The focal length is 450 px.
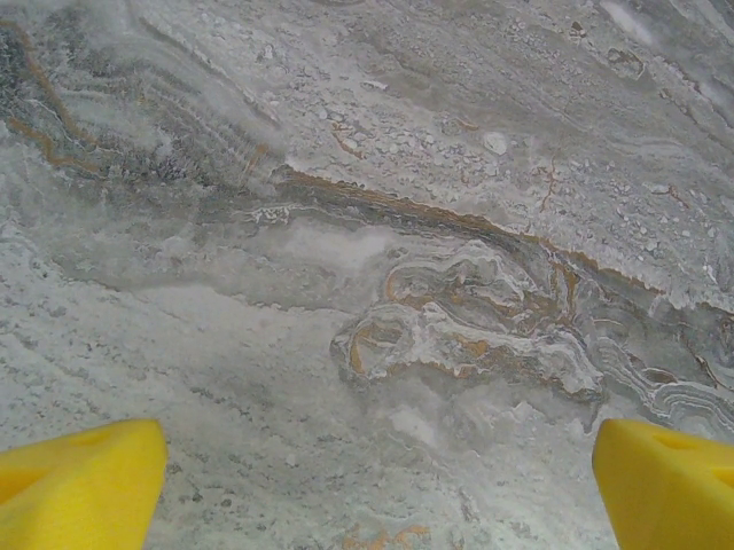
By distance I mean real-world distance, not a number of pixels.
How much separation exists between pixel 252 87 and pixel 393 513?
0.151 metres

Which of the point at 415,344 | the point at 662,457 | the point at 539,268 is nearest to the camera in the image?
the point at 662,457

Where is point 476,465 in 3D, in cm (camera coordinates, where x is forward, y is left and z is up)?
(15.0, -3.5, -6.4)

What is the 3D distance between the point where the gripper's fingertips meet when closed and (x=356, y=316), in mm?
62

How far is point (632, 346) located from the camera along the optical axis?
0.179 metres

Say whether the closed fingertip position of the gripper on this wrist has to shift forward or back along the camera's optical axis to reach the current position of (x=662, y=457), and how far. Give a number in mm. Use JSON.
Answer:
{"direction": "back", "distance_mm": 21}

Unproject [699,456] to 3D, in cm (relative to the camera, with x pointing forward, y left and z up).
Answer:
(7.1, -5.2, -2.9)

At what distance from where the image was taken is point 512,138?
186 millimetres

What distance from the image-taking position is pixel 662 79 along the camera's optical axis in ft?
0.726

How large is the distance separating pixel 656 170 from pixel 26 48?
0.820ft

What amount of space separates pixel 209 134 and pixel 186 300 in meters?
0.057

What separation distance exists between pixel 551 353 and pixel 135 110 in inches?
6.61

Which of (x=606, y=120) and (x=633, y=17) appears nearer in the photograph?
(x=606, y=120)

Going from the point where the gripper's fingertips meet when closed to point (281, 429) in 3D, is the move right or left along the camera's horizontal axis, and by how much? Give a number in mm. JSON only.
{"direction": "left", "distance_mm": 29}

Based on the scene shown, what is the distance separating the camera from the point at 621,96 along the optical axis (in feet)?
0.690

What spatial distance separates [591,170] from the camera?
19.4cm

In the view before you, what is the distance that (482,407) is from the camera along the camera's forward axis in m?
0.155

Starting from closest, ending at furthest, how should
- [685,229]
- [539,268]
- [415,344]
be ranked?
[415,344] < [539,268] < [685,229]

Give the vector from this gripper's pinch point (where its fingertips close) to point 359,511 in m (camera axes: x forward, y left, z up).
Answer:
(0.044, 0.005, -0.037)

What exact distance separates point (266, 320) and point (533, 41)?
0.565 feet

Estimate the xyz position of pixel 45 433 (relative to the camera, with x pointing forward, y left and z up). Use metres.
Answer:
(0.119, 0.088, -0.042)

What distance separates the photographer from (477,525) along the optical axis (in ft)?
0.477

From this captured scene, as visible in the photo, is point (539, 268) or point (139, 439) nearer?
point (139, 439)

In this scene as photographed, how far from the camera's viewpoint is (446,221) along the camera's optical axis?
16.8 centimetres

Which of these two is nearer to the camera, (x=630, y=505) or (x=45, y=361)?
(x=630, y=505)

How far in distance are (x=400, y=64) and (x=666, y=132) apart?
135mm

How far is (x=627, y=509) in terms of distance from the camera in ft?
0.269
